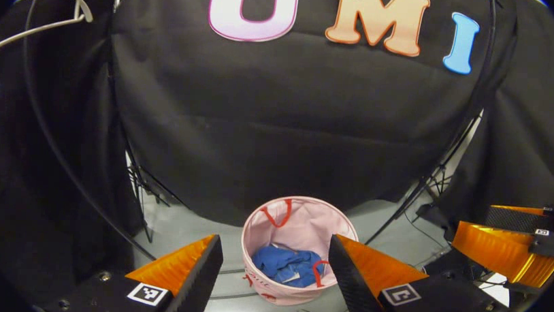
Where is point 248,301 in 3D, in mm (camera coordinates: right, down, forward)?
(-133, 760, 785)

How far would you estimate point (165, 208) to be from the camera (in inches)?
45.29

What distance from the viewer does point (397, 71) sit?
0.576m

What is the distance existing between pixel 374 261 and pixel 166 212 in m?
1.294

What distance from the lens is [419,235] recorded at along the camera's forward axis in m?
1.098

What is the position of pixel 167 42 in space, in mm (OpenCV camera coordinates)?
(-339, -395, 525)

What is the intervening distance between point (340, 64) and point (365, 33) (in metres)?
0.137

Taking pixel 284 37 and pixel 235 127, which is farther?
pixel 235 127

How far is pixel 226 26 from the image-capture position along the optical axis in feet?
1.682

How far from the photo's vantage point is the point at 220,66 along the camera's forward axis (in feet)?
1.920

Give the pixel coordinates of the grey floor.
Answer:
[436, 238]

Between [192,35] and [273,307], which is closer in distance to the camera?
[192,35]

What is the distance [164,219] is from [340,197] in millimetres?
983

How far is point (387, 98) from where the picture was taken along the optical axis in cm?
64.2

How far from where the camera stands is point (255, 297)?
0.806m

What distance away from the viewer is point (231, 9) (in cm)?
48.0

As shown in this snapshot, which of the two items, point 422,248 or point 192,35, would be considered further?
point 422,248

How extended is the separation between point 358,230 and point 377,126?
2.612 ft

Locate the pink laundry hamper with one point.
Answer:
[295, 225]
